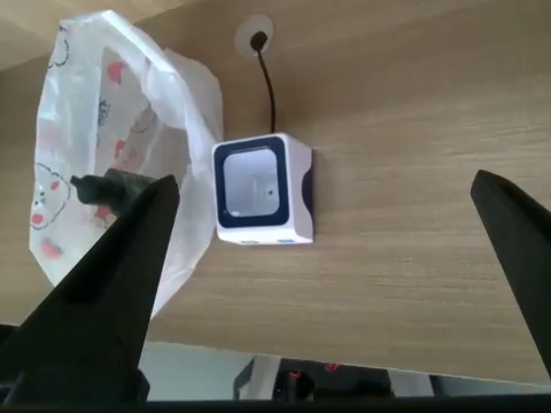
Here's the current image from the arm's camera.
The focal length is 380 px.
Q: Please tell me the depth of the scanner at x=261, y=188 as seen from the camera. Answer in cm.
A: 36.7 centimeters
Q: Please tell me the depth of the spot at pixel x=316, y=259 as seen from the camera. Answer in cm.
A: 38.7 centimeters
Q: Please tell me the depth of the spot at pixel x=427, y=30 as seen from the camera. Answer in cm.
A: 37.3 centimeters
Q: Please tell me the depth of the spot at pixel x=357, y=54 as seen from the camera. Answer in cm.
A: 40.5 centimeters
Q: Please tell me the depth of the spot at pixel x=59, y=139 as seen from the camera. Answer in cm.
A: 43.0 centimeters
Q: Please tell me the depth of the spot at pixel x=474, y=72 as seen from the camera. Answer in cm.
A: 34.6 centimeters
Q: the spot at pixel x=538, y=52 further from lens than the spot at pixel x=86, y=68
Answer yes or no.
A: No
